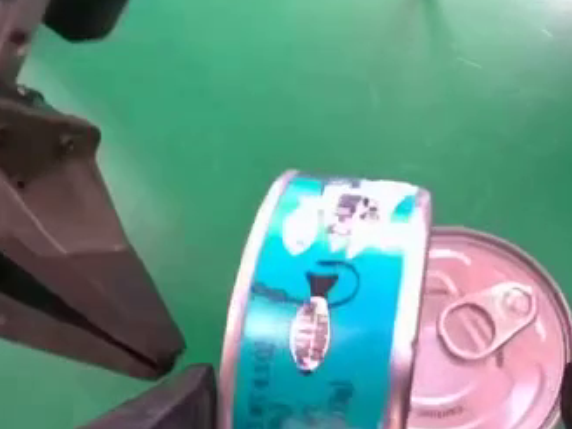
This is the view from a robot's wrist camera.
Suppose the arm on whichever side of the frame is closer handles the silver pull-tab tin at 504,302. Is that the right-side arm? yes
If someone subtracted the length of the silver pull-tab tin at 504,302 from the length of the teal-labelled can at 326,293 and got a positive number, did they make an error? no
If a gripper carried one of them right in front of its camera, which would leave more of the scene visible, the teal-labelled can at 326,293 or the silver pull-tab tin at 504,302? the silver pull-tab tin
